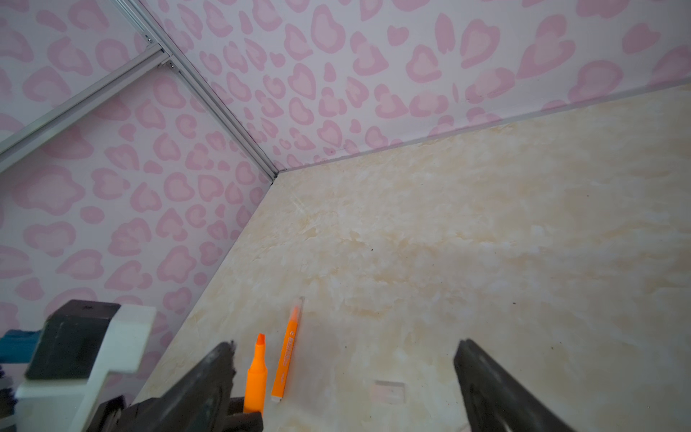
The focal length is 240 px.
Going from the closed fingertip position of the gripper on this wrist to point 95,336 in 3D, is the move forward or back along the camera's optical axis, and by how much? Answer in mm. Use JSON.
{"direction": "forward", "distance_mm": 35}

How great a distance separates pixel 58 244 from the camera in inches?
18.30

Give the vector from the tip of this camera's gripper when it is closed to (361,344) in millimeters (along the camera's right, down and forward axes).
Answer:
(24, 107, 225)

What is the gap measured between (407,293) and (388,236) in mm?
102

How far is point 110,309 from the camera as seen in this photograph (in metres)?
0.140

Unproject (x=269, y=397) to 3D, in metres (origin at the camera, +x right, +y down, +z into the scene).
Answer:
(-0.104, 0.237, 0.338)

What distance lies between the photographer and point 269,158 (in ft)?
2.650

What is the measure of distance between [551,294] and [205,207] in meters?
0.749

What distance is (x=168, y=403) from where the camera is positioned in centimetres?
6.4

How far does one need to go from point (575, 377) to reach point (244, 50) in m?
0.728

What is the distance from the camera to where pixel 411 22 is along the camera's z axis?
0.401 metres

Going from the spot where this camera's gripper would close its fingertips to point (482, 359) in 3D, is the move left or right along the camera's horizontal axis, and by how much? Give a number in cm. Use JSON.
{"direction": "right", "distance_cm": 4.7}

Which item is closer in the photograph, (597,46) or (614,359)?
(614,359)

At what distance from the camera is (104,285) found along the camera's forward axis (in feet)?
1.686

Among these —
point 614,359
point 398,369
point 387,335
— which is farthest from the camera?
point 387,335

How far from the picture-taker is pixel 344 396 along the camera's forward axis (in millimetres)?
290

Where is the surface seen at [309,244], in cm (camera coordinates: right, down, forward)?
(-6.9, 5.3, 49.2)

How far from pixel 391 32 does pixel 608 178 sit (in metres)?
0.372

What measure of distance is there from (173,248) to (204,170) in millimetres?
212

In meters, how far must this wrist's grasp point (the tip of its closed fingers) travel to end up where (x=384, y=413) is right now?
0.228

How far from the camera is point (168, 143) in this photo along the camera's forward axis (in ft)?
2.011

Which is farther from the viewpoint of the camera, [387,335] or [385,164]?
[385,164]

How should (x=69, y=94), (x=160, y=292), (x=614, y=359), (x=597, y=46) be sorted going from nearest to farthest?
1. (x=614, y=359)
2. (x=597, y=46)
3. (x=69, y=94)
4. (x=160, y=292)

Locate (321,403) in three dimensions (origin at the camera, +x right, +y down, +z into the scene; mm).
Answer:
(-28, 216, 299)

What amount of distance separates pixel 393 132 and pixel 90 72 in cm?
65.3

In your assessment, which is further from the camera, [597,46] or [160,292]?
[160,292]

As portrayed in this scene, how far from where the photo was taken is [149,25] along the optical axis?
1.835ft
